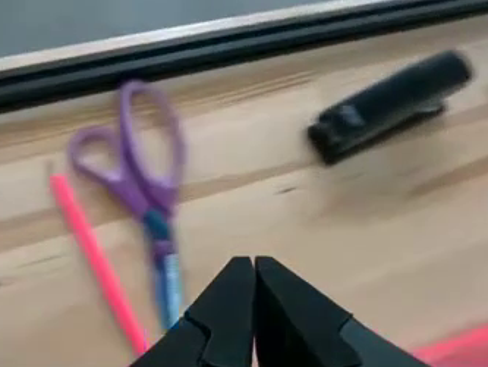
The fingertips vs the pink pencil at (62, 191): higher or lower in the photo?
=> lower
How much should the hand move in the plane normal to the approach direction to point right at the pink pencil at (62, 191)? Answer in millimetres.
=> 113 mm left and 48 mm down
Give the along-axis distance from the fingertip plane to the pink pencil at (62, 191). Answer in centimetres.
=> 19.8 cm
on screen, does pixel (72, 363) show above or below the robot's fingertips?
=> below
